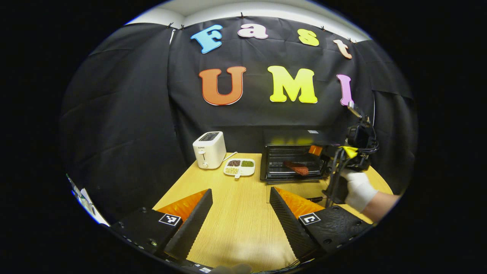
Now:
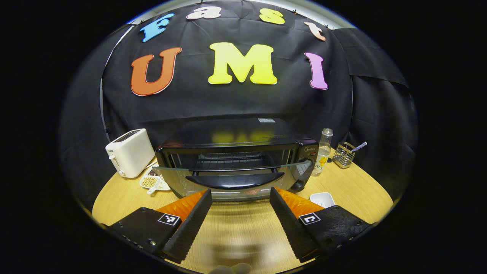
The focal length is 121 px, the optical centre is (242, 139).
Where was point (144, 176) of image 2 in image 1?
[225, 167]
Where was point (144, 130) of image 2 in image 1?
[221, 132]
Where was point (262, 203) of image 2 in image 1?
[310, 182]
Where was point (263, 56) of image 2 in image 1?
[307, 79]
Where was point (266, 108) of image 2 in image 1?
[309, 121]
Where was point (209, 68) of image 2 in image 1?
[269, 88]
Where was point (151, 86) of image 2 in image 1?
[224, 98]
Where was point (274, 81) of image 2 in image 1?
[315, 101]
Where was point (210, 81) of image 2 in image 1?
[271, 99]
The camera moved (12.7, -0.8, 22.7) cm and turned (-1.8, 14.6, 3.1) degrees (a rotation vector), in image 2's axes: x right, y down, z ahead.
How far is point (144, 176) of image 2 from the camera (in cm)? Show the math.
Match in image 1: (225, 167)
Lens distortion: too large to triangulate
Depth by eye ~ 30.2 cm
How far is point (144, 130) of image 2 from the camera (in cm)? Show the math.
Match in image 1: (221, 132)
Lens distortion: too large to triangulate
Depth by eye ~ 38.5 cm
